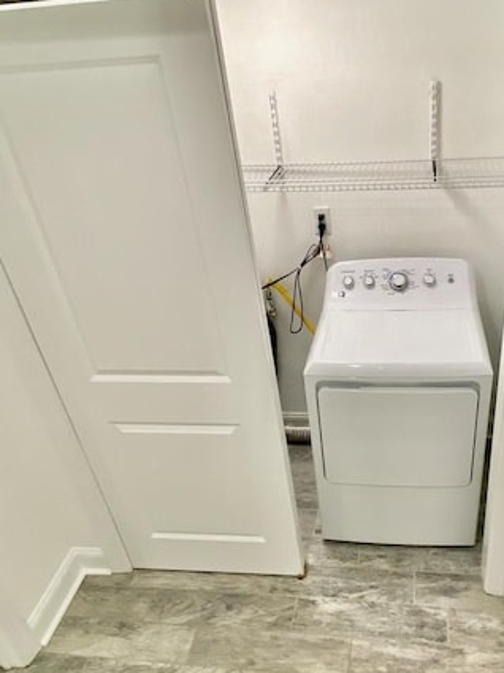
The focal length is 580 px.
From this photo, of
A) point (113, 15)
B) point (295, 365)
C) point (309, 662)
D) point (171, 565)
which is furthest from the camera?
point (295, 365)

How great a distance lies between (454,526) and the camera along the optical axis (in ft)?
6.64

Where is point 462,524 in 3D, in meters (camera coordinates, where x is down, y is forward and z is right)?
(0.71, 2.01, 0.79)

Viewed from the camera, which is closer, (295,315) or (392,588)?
(392,588)

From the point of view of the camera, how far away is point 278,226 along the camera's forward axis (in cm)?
242

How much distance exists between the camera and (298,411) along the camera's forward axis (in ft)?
9.29

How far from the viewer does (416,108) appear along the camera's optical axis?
2.07 m

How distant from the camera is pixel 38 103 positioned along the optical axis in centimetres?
150

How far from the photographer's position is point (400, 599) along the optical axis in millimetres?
1943

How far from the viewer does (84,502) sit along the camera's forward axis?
217cm

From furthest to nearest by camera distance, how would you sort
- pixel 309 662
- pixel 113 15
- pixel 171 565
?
1. pixel 171 565
2. pixel 309 662
3. pixel 113 15

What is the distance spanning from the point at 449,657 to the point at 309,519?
0.81 meters

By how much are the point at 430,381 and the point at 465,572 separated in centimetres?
80

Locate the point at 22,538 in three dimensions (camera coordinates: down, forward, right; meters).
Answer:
(0.69, 2.01, -0.74)

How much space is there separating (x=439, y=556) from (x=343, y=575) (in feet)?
1.25

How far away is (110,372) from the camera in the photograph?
1872mm

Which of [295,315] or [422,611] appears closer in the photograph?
[422,611]

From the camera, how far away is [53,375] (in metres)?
1.92

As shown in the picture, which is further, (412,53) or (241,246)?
(412,53)

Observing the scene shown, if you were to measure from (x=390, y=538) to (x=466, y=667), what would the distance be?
0.54m

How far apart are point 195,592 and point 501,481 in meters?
1.21

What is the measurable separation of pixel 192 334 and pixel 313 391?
446mm

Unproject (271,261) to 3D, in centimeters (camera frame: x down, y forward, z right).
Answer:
(-31, 250, 10)
